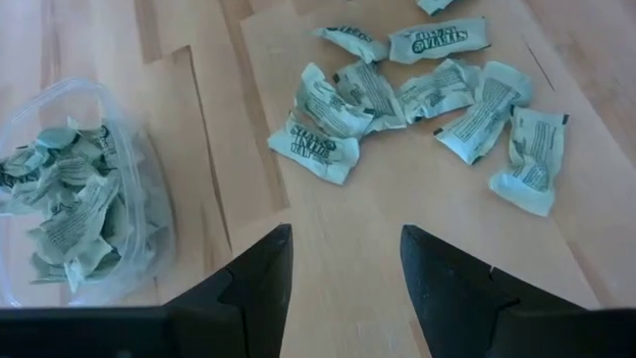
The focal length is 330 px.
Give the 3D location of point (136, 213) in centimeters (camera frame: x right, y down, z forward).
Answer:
(-10.0, 1.9, 18.0)

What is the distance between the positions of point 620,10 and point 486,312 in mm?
224

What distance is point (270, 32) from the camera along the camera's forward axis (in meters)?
0.242

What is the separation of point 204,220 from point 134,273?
5.1 cm

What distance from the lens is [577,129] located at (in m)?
0.175

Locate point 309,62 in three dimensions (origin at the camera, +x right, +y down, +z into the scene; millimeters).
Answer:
(-6, -79, 226)

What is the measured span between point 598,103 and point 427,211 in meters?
0.108

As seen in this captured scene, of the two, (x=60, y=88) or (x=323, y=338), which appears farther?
(x=60, y=88)

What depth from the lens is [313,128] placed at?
0.207 meters

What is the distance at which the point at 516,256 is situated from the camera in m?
0.165

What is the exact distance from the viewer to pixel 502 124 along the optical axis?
6.97 inches

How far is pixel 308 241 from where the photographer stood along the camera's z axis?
0.630 feet

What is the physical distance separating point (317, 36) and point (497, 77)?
0.119 meters

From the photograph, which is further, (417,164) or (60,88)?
(60,88)

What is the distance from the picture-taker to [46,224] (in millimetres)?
163

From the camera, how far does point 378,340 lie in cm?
16.9

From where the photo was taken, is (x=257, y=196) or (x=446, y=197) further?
(x=257, y=196)
